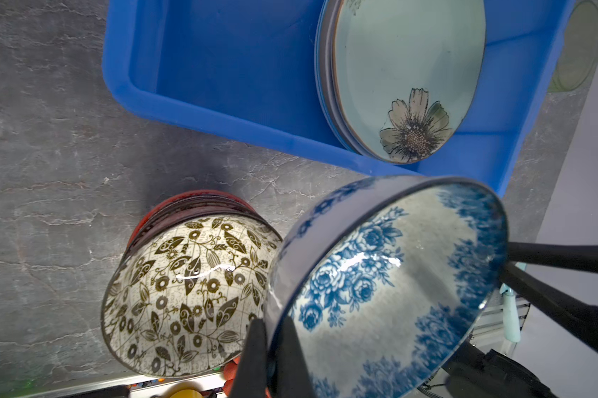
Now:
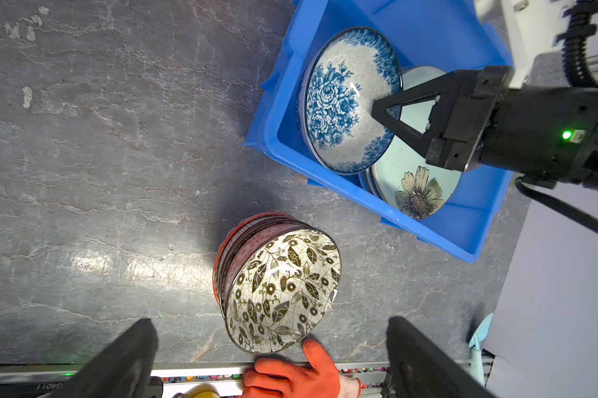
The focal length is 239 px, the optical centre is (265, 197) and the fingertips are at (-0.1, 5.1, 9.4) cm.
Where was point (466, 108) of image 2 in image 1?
out of view
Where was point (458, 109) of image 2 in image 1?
out of view
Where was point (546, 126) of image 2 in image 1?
out of view
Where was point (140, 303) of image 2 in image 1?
[73, 318]
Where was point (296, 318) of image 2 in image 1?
[245, 319]
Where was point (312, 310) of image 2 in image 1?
[262, 307]
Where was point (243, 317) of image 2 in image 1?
[170, 330]
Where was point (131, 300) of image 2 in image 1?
[60, 317]
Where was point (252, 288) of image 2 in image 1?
[185, 289]
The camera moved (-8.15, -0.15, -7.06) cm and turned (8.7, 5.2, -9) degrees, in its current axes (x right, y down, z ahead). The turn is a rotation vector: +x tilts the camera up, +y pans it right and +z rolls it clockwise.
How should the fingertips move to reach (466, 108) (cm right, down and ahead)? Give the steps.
Same point in image 1: out of view, so can't triangulate
Depth by eye ≈ 16.9 cm
Right of the camera ≈ 14.2 cm
Down from the camera ≈ -5.9 cm
Offset = (right, down, depth) - fingertips = (14.2, -5.9, 16.9) - (-0.1, 5.1, 9.4) = (14.3, -11.0, 7.5) cm
Between the fingers? no
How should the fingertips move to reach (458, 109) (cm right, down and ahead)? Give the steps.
Same point in image 1: out of view, so can't triangulate
Depth by eye ≈ 17.3 cm
Right of the camera ≈ 13.9 cm
Down from the camera ≈ -6.0 cm
Offset = (right, down, depth) - fingertips = (13.9, -6.0, 17.3) - (-0.1, 5.1, 9.4) = (14.0, -11.1, 7.9) cm
Between the fingers? no
